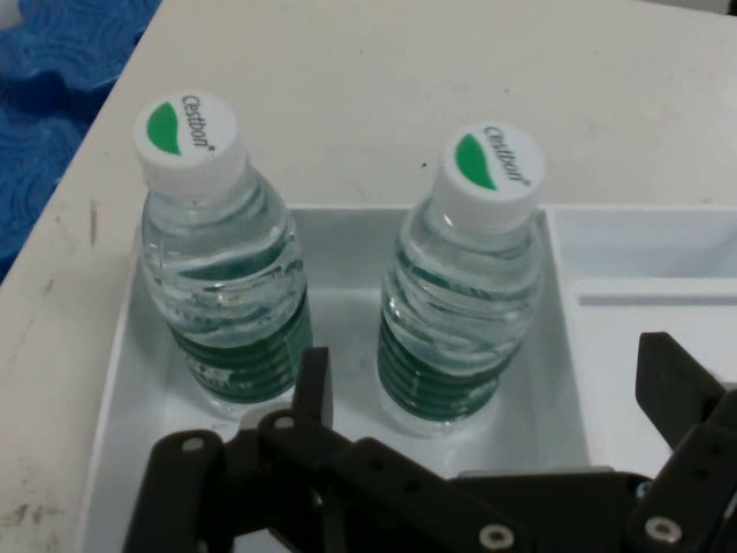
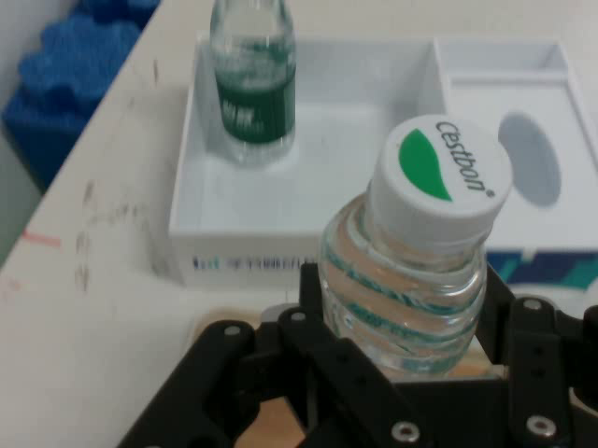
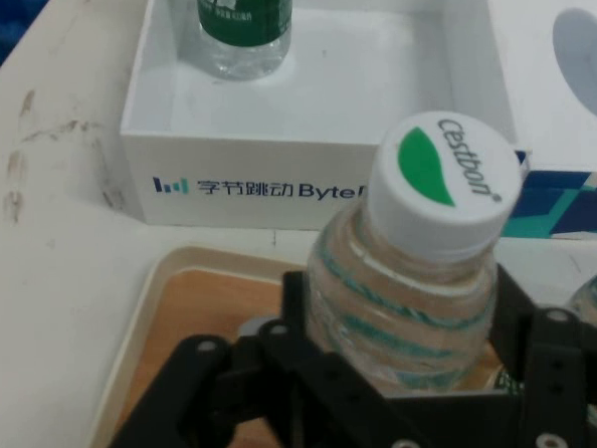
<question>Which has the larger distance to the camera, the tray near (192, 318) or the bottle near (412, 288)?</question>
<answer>The tray.</answer>
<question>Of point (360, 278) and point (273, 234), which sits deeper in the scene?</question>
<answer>Point (273, 234).</answer>
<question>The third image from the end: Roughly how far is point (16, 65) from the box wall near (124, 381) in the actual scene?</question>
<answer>About 13.9 inches.</answer>
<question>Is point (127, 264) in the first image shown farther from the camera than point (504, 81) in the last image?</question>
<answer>Yes.</answer>
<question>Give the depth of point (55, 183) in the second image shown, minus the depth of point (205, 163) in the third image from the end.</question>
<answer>10.5 inches.</answer>
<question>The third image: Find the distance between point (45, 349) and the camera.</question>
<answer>About 12.1 inches.</answer>
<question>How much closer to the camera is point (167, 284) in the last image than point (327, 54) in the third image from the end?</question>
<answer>6.9 inches.</answer>
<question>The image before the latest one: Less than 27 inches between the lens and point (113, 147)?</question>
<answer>Yes.</answer>
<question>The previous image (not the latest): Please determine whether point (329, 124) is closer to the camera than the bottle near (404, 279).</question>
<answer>No.</answer>
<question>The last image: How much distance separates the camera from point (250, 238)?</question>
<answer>About 13.7 inches.</answer>
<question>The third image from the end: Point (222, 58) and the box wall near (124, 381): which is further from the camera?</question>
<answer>Point (222, 58).</answer>
